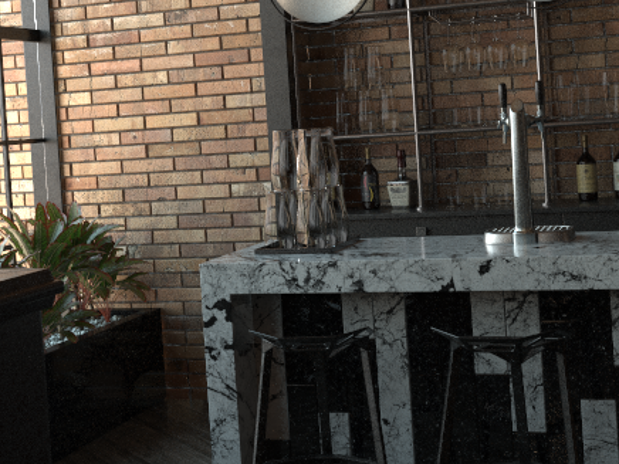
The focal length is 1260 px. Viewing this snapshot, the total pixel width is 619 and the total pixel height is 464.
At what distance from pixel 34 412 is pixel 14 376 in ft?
0.26

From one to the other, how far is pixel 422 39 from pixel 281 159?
204cm

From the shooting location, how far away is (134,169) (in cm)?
626

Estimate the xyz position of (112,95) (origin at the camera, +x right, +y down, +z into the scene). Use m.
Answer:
(-0.99, -0.69, 6.26)

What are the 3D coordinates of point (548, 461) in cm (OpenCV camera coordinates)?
(74, 72, 410)

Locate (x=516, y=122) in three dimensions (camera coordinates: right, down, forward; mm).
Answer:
(662, -356, 4143)

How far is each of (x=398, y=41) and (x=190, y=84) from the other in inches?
41.1

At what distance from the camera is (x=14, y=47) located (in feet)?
20.0

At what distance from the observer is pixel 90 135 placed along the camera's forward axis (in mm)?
6318

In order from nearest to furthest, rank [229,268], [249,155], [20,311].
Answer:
1. [20,311]
2. [229,268]
3. [249,155]

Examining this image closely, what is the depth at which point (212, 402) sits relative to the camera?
417cm

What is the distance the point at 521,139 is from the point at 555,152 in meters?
2.01

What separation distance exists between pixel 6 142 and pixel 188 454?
1.80 metres

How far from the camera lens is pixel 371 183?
6.08 metres

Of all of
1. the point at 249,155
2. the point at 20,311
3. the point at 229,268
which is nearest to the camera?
the point at 20,311

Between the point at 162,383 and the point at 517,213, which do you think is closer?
the point at 517,213

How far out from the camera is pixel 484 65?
5984 millimetres

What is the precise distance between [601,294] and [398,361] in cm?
67

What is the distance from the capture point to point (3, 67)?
598 centimetres

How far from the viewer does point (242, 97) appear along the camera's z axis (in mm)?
6069

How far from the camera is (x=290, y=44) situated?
19.8ft

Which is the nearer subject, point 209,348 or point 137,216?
point 209,348

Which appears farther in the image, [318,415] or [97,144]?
[97,144]
